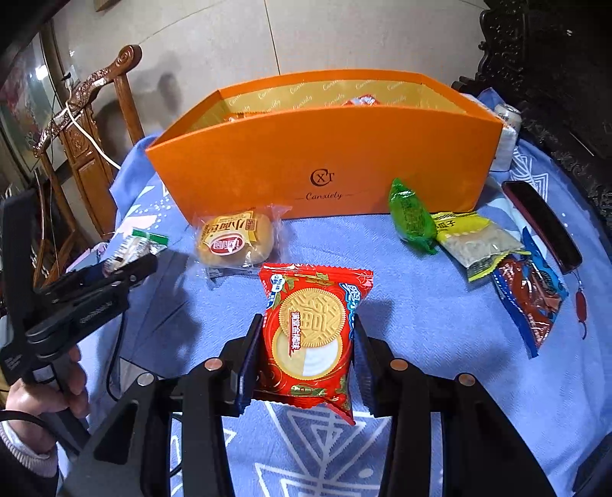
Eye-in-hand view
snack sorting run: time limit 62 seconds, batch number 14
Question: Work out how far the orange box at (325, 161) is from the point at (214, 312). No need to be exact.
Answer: roughly 162 mm

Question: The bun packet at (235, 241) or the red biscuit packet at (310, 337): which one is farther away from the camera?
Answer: the bun packet

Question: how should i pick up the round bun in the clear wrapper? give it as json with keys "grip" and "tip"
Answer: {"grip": "gentle", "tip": "hold it lightly by the sides so the bun doesn't get squashed"}

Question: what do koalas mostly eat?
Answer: eucalyptus leaves

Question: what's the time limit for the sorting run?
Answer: the time limit is 62 seconds.

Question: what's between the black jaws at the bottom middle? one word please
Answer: packet

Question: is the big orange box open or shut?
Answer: open at the top

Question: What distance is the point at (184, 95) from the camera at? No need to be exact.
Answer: roughly 438 mm

